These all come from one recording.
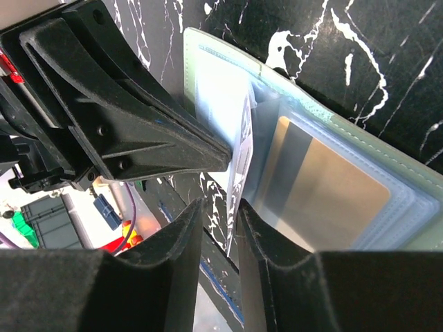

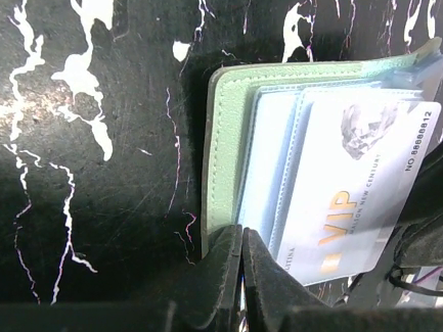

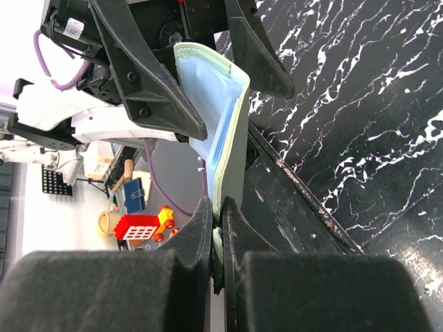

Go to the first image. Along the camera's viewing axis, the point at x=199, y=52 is 16.5cm out.
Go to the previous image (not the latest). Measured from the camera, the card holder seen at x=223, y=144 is 12.7cm away.
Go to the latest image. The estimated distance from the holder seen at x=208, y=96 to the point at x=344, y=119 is 31.2cm.
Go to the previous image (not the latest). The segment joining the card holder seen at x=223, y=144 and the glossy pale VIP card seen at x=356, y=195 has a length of 6.1cm.
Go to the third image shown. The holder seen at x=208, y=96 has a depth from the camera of 18.5cm.
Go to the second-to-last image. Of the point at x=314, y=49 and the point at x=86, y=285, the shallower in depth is the point at x=86, y=285.
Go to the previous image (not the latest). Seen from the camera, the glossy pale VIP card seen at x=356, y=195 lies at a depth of 15.3cm.
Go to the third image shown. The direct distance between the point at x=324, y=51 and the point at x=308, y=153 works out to 18.2cm.
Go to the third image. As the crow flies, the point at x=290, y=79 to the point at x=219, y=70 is 7.4cm.
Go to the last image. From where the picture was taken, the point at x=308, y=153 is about 45.9cm away.
